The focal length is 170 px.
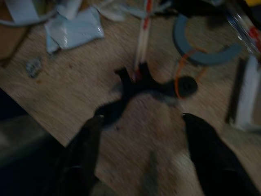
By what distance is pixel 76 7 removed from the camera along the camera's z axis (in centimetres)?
21.2

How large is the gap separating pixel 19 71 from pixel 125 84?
14.1cm

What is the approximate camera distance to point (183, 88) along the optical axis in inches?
6.63

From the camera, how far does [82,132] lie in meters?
0.087

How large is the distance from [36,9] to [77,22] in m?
0.056

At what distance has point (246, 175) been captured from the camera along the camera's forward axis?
65 mm

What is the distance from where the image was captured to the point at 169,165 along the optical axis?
0.168 m

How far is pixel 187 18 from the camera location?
195 millimetres

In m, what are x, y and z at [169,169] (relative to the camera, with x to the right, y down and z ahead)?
(0.039, 0.072, 0.166)

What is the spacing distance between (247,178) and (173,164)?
0.110 metres

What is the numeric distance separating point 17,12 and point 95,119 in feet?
0.662

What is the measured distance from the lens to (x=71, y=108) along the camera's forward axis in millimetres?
198

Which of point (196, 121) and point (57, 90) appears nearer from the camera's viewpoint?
point (196, 121)

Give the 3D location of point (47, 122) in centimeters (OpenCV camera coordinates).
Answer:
(-9.8, 3.0, 19.7)

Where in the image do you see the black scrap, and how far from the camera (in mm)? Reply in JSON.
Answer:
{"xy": [138, 87], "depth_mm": 180}

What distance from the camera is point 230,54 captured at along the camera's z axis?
17.7 centimetres

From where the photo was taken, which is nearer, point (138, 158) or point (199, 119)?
point (199, 119)

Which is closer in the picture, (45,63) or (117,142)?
(117,142)
